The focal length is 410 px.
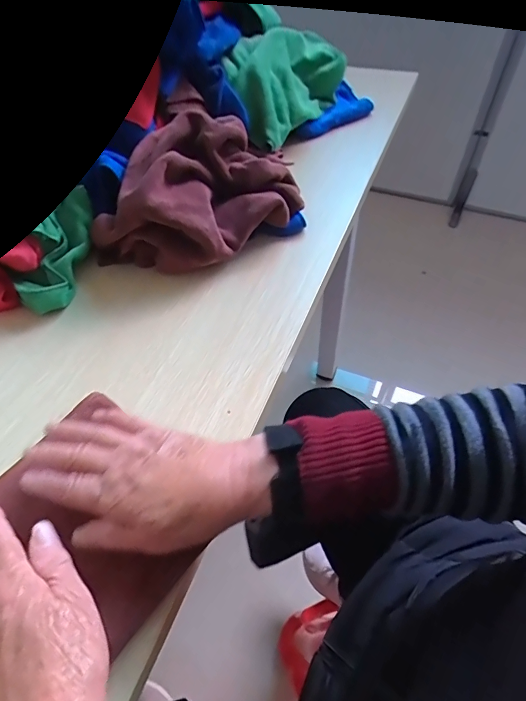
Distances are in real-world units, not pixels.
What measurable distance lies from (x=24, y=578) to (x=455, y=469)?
262mm

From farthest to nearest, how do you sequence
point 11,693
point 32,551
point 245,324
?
point 245,324
point 32,551
point 11,693

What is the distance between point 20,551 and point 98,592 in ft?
0.182

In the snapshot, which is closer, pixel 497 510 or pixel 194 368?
pixel 497 510

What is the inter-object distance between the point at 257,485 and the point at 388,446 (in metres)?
0.086

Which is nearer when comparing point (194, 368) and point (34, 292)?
point (194, 368)

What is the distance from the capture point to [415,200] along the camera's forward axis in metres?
2.181

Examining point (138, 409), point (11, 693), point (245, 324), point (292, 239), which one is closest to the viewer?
point (11, 693)

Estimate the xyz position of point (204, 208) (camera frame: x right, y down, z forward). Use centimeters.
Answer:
(-6.8, -16.6, 48.2)

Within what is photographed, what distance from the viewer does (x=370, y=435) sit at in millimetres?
264

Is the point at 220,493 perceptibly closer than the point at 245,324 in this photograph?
Yes

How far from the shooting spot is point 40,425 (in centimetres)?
39.6

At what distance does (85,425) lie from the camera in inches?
12.45

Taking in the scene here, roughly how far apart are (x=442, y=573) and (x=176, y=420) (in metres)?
0.281

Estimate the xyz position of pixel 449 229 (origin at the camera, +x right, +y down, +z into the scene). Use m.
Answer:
(1.005, -0.649, 2.217)

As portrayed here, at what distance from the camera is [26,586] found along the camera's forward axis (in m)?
0.234

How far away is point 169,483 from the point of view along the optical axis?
0.267 m

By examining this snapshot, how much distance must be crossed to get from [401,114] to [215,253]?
19.30 inches

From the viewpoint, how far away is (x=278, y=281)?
50.0cm

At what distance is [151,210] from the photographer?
0.450m

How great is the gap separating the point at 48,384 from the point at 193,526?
0.826 feet

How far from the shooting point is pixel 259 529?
0.947 feet

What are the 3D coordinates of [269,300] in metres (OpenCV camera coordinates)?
(0.008, -0.058, 0.477)
